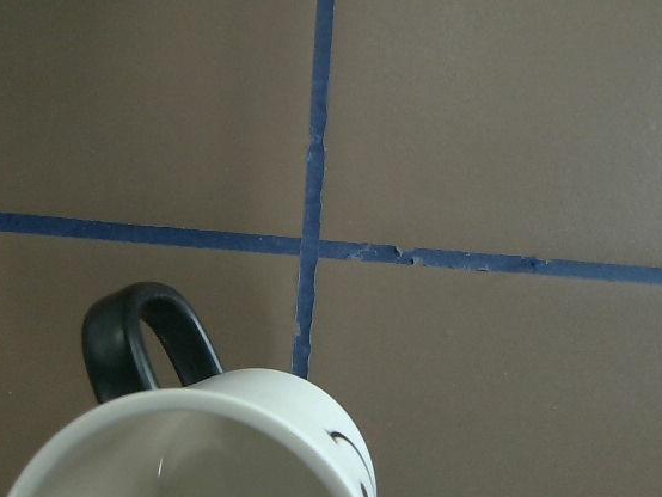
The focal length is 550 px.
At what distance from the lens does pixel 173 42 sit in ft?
1.001

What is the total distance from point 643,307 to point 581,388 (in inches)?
2.37

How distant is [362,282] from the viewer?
0.304 meters

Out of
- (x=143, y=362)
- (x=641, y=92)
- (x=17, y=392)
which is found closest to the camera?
(x=143, y=362)

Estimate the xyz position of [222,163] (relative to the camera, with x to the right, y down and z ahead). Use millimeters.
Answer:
(-59, -47, 302)

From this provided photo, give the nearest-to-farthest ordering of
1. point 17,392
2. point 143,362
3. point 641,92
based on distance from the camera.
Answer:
point 143,362 < point 17,392 < point 641,92

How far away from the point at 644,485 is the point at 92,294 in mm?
319

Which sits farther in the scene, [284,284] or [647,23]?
[647,23]

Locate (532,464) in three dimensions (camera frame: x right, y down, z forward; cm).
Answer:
(11.0, 11.8, 30.5)

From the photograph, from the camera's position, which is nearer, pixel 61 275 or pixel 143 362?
pixel 143 362

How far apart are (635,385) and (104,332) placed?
0.294 meters

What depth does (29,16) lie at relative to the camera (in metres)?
0.298

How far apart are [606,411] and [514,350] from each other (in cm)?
6.3

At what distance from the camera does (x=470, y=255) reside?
0.312 metres

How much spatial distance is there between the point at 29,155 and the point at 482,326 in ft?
0.857

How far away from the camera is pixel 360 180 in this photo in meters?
0.309

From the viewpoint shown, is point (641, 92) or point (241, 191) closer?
point (241, 191)

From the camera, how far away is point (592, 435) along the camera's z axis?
310 mm

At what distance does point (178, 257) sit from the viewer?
0.295 meters

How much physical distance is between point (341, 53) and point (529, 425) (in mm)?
233

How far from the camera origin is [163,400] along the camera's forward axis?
12.4 cm

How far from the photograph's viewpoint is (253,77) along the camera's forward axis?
308mm

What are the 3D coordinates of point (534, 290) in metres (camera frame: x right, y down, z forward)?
(0.115, 0.024, 0.314)
